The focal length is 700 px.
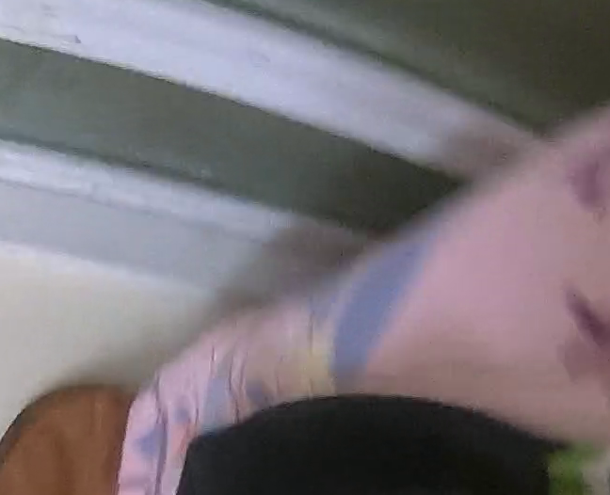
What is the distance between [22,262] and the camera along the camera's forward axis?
0.476m

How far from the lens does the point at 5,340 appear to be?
46.5 cm

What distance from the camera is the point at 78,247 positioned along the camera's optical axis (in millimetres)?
462

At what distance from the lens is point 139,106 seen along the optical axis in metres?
0.355

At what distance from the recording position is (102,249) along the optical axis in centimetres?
46.6

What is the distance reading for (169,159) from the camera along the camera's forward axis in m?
0.405

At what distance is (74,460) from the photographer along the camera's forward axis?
437mm

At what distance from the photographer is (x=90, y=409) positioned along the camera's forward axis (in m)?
0.458

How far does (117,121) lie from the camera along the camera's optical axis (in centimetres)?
37.0

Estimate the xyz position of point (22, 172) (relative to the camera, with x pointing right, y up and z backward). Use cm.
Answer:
(-17.3, 5.2, -41.1)
